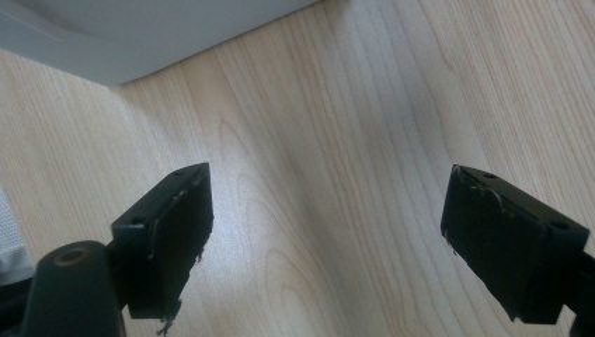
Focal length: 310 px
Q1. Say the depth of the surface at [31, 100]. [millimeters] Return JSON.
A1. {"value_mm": 165}

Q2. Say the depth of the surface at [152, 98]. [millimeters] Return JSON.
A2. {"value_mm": 166}

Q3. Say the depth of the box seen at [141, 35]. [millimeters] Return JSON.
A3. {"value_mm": 122}

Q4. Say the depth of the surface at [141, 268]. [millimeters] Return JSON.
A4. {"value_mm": 65}

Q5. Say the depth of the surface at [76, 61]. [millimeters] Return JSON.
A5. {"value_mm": 121}

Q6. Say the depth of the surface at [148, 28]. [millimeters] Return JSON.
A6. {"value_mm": 120}

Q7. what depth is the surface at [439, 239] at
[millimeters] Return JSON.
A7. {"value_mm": 170}

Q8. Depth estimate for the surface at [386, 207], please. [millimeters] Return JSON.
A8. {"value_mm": 169}

